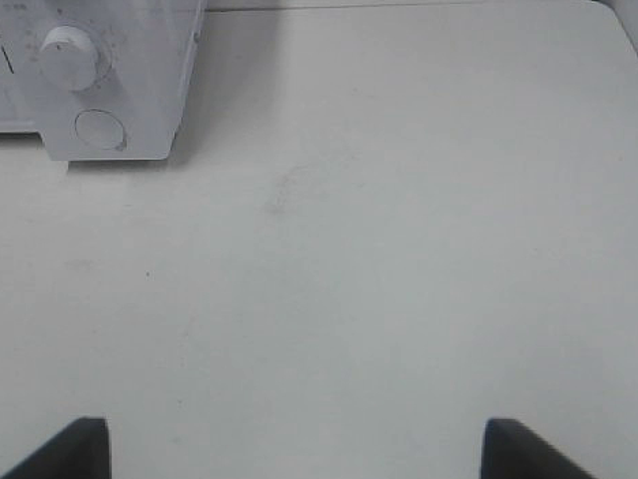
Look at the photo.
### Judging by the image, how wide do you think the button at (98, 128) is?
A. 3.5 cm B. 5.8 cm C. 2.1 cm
A

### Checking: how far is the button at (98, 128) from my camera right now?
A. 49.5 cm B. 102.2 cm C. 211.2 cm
A

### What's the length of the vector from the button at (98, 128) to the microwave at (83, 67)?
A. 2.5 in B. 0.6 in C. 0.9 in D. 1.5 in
A

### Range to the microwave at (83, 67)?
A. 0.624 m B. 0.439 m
B

